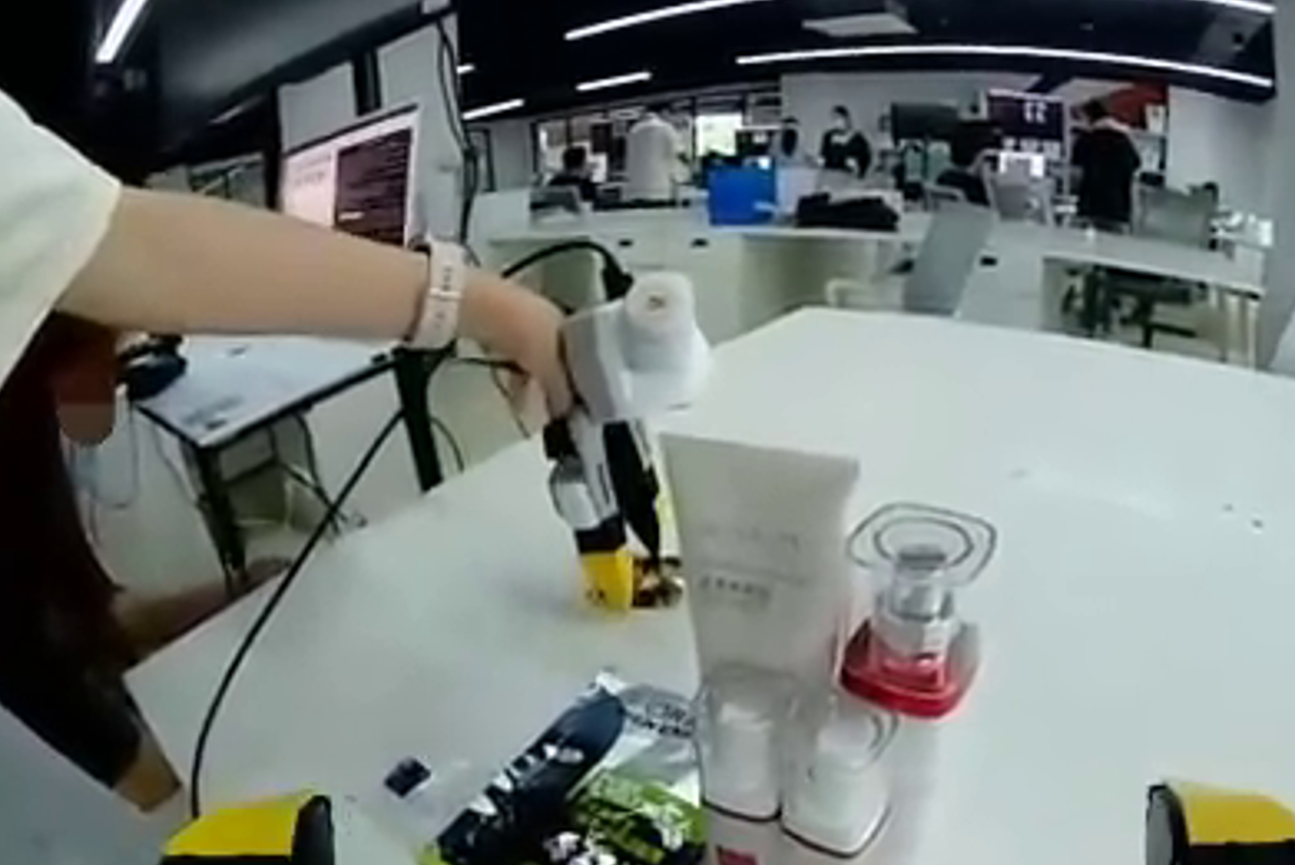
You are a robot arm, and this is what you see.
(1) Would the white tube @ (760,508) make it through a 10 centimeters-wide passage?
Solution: Yep.
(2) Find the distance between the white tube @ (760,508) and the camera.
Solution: ~20.1 centimeters.
